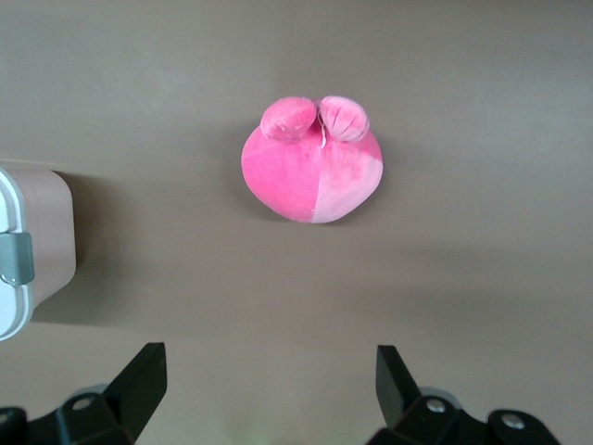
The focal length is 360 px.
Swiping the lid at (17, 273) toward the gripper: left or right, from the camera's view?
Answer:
right
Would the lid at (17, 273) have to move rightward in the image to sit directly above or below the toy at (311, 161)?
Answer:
yes
